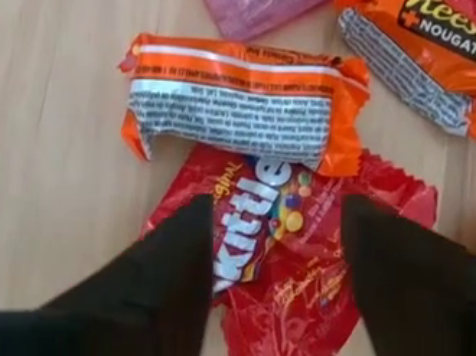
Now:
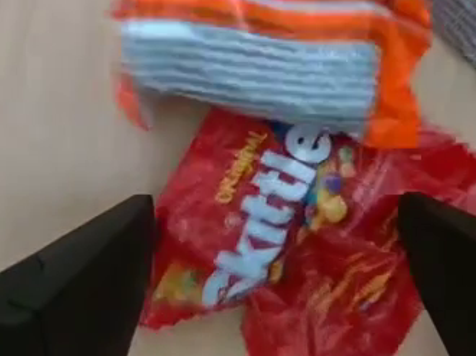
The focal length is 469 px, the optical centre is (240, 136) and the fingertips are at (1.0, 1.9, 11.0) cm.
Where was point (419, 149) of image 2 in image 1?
[362, 174]
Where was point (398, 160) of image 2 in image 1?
[346, 183]
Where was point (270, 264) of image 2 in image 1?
[244, 267]
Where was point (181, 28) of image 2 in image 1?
[175, 84]
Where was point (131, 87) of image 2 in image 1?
[137, 129]
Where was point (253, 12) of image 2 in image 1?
[230, 72]
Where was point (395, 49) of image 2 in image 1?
[342, 101]
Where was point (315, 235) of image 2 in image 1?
[279, 243]
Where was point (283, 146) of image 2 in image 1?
[253, 173]
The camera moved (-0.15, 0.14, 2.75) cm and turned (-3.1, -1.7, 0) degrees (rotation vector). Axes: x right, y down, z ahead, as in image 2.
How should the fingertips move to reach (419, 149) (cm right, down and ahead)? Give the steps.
Same point in image 1: (362, 174)
Lens distortion: small
With the camera's turn undone = (362, 174) rotated by (3.1, 1.7, 0) degrees = (377, 149)
Shift in x = 377 − 419 = -42 px
Pixels from centre = 377 − 240 = 137 px
Depth = (focal length × move right − pixels from centre × move ahead) / shift = (469 × (-0.15) − 137 × 2.75) / (-42) = (-70.35 − 376.75) / (-42) = -447.1 / (-42) = 10.6 cm
Right of the camera = (x − centre x) × depth / focal length = (419 − 240) × 10.6 / 469 = 4.0 cm
Down from the camera = (y − centre y) × depth / focal length = (149 − 136) × 10.6 / 469 = 0.3 cm
From the fingertips = (right, down, depth) − fingertips = (4.0, 0.3, 10.6) − (1.0, 1.9, 11.0) = (3.0, -1.6, -0.4) cm
Between the fingers? maybe
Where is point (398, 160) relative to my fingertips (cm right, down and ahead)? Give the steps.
Same point in image 1: (346, 183)
Lens distortion: small
With the camera's turn undone = (346, 183) rotated by (3.1, 1.7, 0) degrees = (360, 158)
Shift in x = 360 − 398 = -38 px
Pixels from centre = 360 − 240 = 120 px
Depth = (focal length × move right − pixels from centre × move ahead) / shift = (469 × (-0.15) − 120 × 2.75) / (-38) = (-70.35 − 330) / (-38) = -400.35 / (-38) = 10.5 cm
Right of the camera = (x − centre x) × depth / focal length = (398 − 240) × 10.5 / 469 = 3.5 cm
Down from the camera = (y − centre y) × depth / focal length = (160 − 136) × 10.5 / 469 = 0.5 cm
From the fingertips = (right, down, depth) − fingertips = (3.5, 0.5, 10.5) − (1.0, 1.9, 11.0) = (2.5, -1.4, -0.5) cm
Between the fingers? maybe
